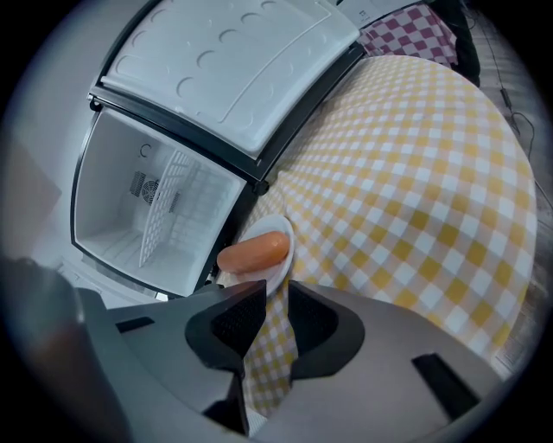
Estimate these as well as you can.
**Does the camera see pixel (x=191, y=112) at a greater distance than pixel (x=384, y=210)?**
yes

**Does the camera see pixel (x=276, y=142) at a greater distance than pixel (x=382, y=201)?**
yes

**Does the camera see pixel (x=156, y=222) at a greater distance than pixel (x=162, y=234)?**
no

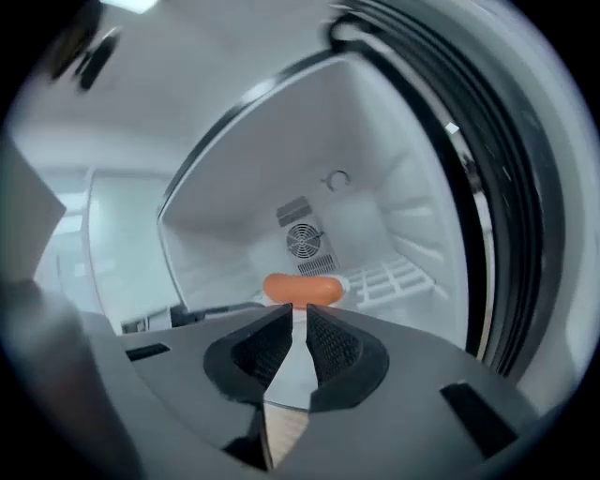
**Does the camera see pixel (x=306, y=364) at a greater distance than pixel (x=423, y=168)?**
yes

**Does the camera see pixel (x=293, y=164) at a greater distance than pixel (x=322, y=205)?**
no

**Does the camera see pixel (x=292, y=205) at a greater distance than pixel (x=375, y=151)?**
yes

